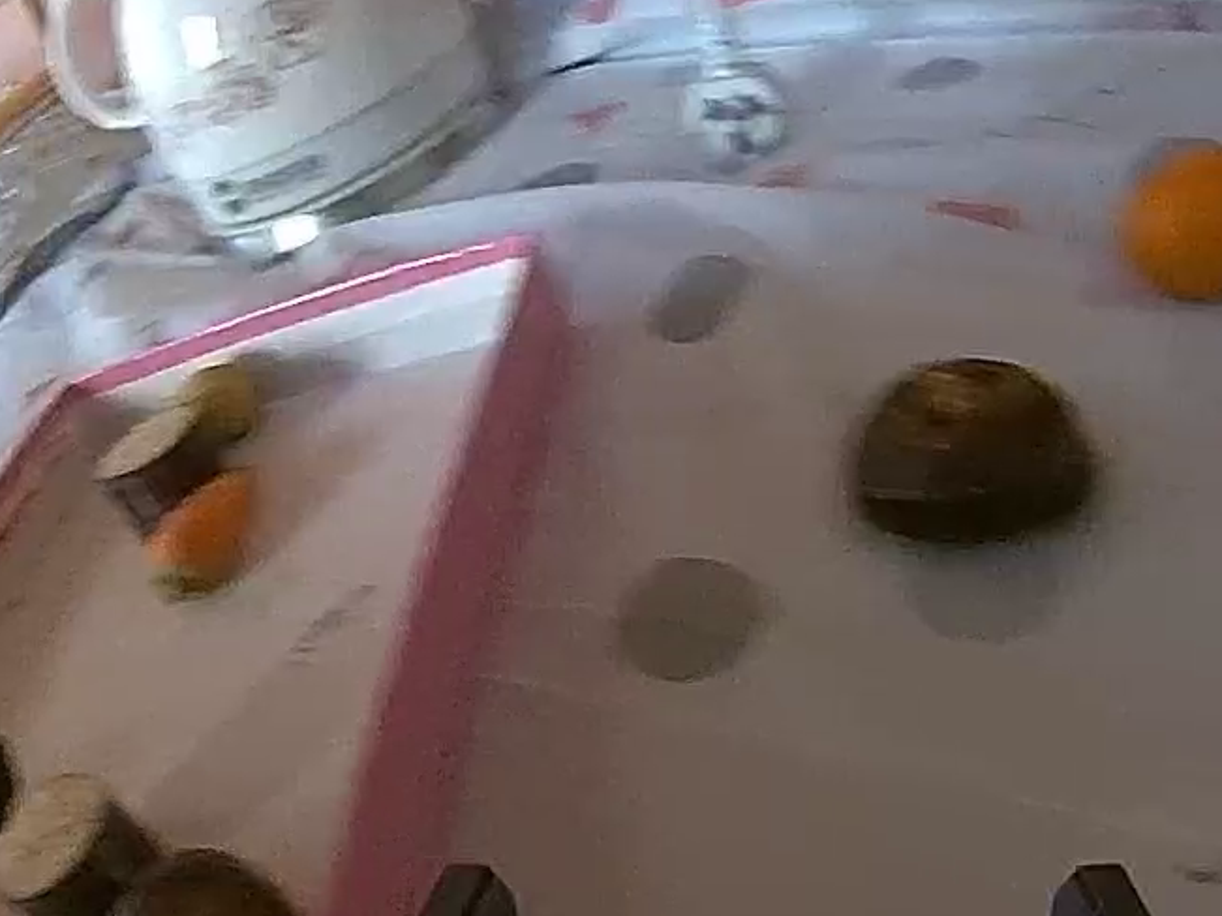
### Working left-to-right across the frame, which of the white kettle and the dark round fruit at x=971, y=455 gets handled last, the dark round fruit at x=971, y=455 or the white kettle?
The dark round fruit

### Within the frame, could more equal-width items be lined up side by side to the right of the dark round fruit at x=971, y=455 than to its left?
No

### Dragging both straight at the camera, does the white kettle reach it before the dark round fruit at x=971, y=455?
No

### Sorting the image centre and the white kettle by x ascending, which comes first, the centre or the object?
The object

